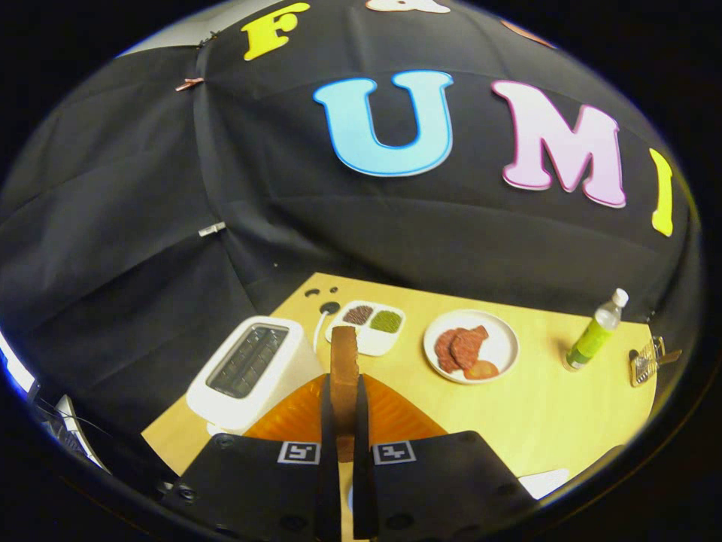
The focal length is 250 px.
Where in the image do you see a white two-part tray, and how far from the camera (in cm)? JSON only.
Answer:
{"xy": [371, 328], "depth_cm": 52.0}

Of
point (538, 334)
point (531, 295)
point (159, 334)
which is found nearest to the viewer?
point (538, 334)

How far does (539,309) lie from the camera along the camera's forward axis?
1.784 feet

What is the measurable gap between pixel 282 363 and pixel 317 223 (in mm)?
521

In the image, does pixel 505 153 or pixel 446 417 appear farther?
pixel 505 153

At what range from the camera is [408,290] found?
25.95 inches

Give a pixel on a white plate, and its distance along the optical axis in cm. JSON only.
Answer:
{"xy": [500, 342], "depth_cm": 43.7}

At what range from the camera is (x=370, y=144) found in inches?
19.76

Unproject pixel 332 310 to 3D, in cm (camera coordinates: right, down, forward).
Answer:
(-7.2, 11.3, 60.8)

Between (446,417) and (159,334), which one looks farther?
(159,334)

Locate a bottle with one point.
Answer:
[596, 333]

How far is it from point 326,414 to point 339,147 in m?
0.614

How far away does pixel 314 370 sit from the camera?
0.359 meters

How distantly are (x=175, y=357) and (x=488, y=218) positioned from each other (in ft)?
3.506

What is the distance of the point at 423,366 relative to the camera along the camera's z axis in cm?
42.8

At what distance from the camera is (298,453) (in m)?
0.056

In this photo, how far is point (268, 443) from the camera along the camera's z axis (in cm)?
5.9

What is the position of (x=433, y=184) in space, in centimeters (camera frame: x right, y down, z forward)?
(16.3, -22.1, 50.5)

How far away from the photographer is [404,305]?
1.976 ft

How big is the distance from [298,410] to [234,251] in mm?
875
